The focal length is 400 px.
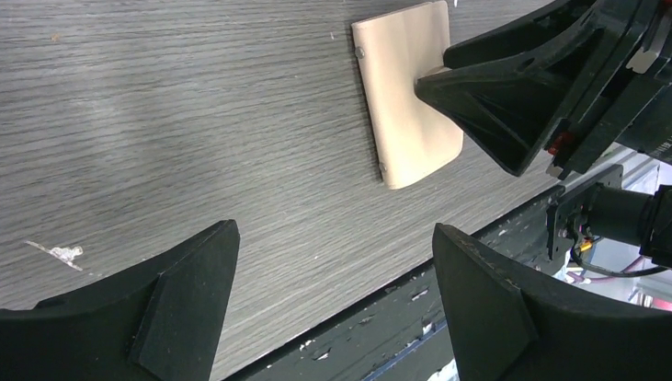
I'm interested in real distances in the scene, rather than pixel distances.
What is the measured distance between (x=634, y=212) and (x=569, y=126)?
335 mm

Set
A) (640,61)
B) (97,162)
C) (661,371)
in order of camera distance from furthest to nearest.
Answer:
(97,162), (640,61), (661,371)

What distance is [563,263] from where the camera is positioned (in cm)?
48.1

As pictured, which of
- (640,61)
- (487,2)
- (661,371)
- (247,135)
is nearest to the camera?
(661,371)

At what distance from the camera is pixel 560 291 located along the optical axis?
8.1 cm

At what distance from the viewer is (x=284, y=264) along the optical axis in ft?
0.764

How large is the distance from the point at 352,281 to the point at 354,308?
0.023m

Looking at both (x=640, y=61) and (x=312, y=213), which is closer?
(x=640, y=61)

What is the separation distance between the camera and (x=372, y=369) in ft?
0.991

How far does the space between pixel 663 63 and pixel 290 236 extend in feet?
0.607

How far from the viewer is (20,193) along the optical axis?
0.151 meters

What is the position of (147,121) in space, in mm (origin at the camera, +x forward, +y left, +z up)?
(172, 82, 30)

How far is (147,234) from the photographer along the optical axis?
182 millimetres

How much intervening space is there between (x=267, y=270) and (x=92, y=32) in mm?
141

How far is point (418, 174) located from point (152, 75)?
0.171 meters

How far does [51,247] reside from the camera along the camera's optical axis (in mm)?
161

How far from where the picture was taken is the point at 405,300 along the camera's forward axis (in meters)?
0.311

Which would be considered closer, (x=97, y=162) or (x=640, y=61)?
(x=640, y=61)

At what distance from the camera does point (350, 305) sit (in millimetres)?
279

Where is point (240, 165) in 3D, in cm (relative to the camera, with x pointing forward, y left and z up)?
(20.3, 4.9, 1.3)

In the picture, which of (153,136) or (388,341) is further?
(388,341)

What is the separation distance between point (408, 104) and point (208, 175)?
0.421 feet

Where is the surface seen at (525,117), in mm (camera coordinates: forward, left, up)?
(204, -99, 38)
